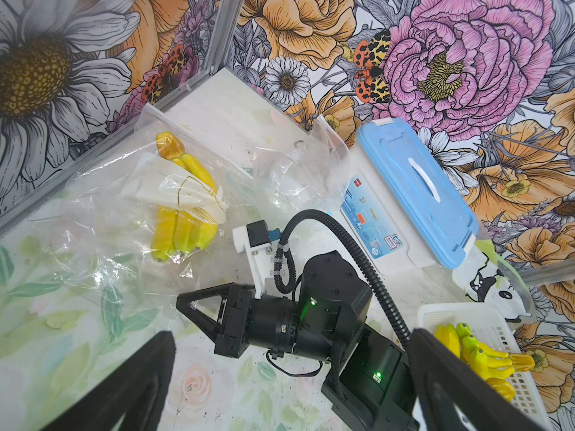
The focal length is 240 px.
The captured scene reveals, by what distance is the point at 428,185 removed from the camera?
0.54 m

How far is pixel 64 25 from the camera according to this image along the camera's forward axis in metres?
0.27

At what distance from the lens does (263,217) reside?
504mm

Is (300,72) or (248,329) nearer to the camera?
(248,329)

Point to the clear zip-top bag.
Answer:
[106, 223]

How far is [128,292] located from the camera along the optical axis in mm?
338

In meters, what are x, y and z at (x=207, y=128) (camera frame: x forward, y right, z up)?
(0.537, -0.177, 0.182)

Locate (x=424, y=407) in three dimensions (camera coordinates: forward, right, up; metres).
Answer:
(0.087, 0.049, -0.064)

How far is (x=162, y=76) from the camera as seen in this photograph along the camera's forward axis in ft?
1.67

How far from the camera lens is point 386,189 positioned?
51.5cm

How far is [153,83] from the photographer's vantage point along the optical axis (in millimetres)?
492

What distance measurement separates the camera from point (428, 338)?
0.09 meters

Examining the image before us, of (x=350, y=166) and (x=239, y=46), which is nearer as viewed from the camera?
(x=350, y=166)

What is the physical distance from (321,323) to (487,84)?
0.64 meters

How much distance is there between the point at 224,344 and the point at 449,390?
247 mm

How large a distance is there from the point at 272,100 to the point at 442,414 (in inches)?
30.32

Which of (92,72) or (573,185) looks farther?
(573,185)

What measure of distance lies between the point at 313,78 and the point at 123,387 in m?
0.71
